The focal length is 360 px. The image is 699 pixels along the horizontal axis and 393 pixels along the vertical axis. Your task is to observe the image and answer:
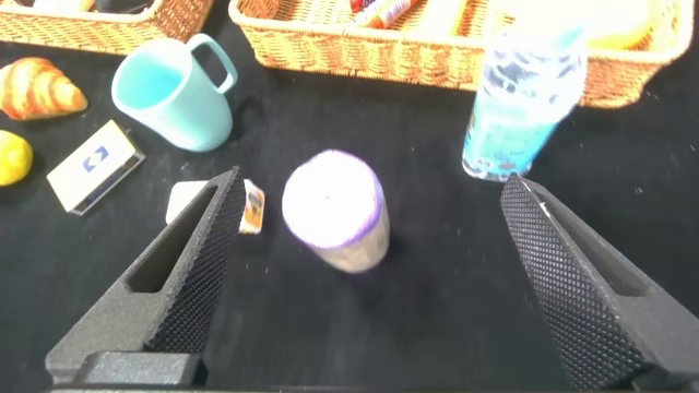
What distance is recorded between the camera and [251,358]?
0.312 m

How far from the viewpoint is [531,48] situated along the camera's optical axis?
192 millimetres

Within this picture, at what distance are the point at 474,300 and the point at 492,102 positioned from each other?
16.1 cm

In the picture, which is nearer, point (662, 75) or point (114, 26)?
point (662, 75)

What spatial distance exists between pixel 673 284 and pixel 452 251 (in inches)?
6.41

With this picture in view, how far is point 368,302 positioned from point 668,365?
0.838 ft

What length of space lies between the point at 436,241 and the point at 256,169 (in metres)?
0.198

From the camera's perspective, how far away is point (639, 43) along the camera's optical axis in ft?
0.961

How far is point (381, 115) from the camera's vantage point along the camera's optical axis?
0.368 meters

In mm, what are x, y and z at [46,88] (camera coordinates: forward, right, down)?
(433, -371, -137)

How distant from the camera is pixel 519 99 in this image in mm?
215

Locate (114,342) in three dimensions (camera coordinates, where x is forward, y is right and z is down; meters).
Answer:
(0.067, -0.045, 0.027)

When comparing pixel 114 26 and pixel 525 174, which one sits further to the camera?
pixel 114 26

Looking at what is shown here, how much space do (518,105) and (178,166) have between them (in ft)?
1.129

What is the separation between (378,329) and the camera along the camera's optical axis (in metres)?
0.300

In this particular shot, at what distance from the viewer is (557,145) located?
12.66 inches

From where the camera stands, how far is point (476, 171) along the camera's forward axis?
1.042ft

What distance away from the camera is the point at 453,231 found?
315 millimetres

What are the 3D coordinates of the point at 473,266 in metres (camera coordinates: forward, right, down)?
(0.302, 0.108, 0.057)

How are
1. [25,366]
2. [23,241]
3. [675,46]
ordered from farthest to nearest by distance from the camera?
[23,241] > [25,366] > [675,46]

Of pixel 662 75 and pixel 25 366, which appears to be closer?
pixel 662 75

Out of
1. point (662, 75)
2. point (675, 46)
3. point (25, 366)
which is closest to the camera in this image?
point (675, 46)

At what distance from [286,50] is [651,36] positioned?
1.093 ft
